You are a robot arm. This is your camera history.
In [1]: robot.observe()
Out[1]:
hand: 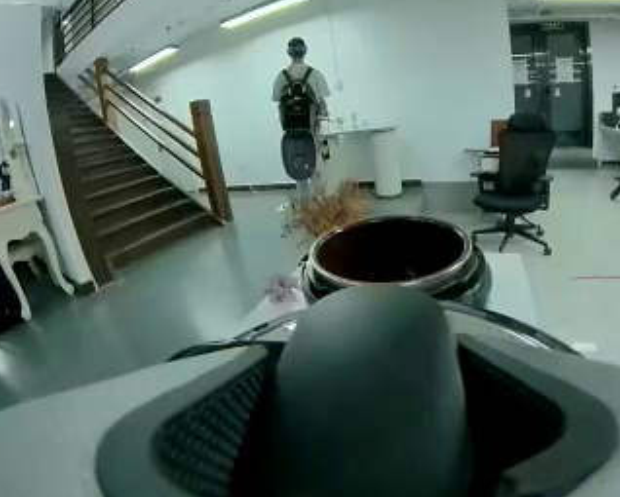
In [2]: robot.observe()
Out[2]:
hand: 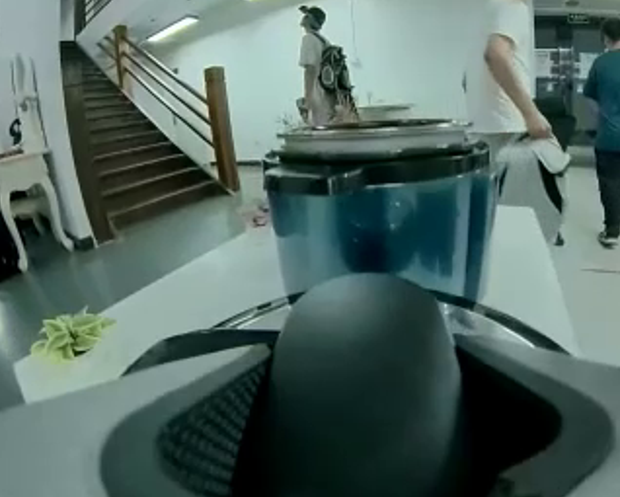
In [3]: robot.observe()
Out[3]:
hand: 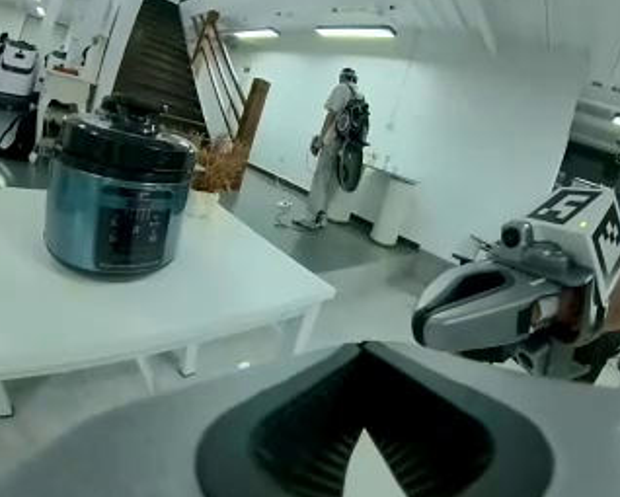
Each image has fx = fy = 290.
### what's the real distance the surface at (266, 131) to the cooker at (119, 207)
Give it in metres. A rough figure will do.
about 4.8m

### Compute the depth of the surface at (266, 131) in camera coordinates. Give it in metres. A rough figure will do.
about 4.8m

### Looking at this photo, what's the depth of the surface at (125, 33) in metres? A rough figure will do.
about 1.9m

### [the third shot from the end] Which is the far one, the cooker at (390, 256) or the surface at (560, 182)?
the surface at (560, 182)

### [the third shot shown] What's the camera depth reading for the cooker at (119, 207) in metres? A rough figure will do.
about 0.4m

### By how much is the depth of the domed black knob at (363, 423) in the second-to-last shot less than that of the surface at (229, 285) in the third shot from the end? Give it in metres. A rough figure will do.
1.9m

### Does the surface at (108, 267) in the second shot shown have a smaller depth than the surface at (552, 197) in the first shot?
yes

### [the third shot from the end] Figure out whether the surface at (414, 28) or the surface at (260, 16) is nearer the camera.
the surface at (414, 28)

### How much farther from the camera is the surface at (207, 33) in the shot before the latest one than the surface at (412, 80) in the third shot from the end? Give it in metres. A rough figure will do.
1.1m

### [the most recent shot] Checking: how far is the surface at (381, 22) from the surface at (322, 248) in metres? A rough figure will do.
about 3.1m

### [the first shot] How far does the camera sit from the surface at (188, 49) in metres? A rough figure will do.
about 3.9m

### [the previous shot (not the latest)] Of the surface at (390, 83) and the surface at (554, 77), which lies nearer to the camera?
the surface at (390, 83)

